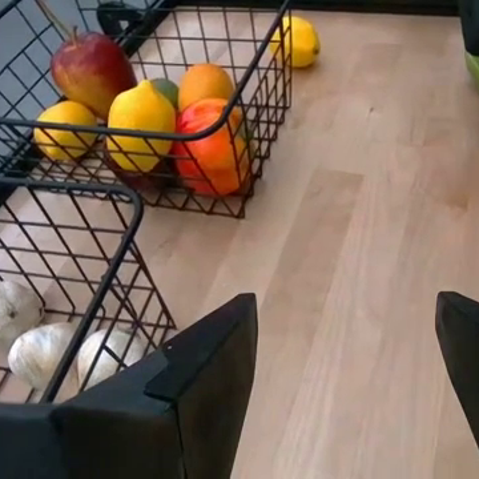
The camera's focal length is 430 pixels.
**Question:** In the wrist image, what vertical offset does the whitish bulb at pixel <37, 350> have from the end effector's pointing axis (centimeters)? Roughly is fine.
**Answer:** Go 11 cm down.

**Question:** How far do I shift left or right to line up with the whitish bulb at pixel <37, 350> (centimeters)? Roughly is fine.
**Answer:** 19 cm left, roughly.

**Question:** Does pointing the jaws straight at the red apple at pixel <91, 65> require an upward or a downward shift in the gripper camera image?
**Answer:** Up, in the camera frame.

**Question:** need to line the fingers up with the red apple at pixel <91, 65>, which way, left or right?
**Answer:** Left, as far as I can tell.

